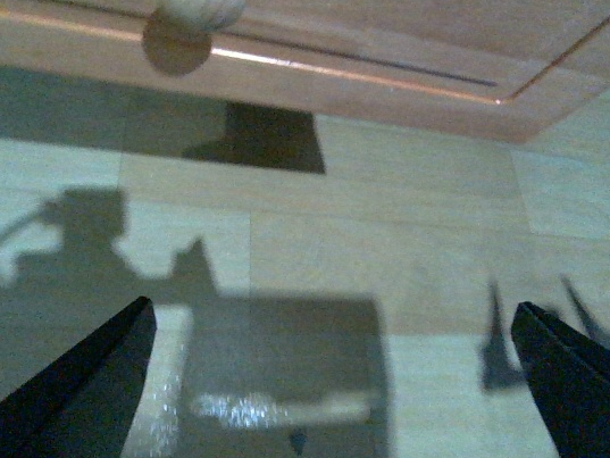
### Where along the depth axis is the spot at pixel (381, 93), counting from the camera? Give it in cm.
21.3

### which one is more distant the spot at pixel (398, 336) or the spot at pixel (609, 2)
spot at pixel (398, 336)

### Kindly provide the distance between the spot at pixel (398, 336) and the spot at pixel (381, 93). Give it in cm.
30.4

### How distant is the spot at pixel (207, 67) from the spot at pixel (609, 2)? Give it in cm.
15.8

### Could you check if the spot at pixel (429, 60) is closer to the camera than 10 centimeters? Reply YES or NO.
NO

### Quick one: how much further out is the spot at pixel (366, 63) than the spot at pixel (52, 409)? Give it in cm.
13.0

